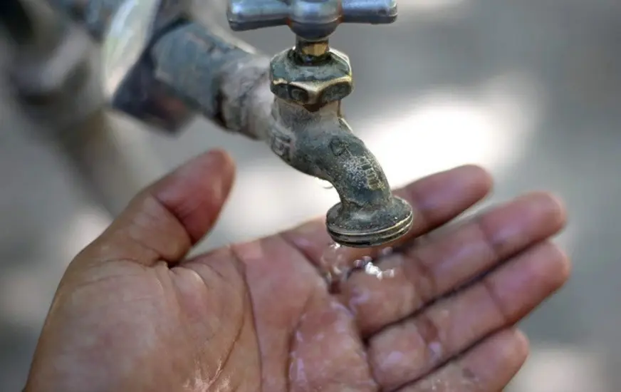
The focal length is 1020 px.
Depth to the metal faucet spout, please. Use metres. No need to be exact. Number only. -> 0.35
Need depth of the brass hex nut from the camera. Use metres. No need to be exact. Number only. -> 0.35
Okay, point 126,274 versus point 437,279: which one's closer to the camera? -> point 126,274
What distance separates point 58,33 from the camera? Use metres. No need to be exact. Number only. -> 0.52
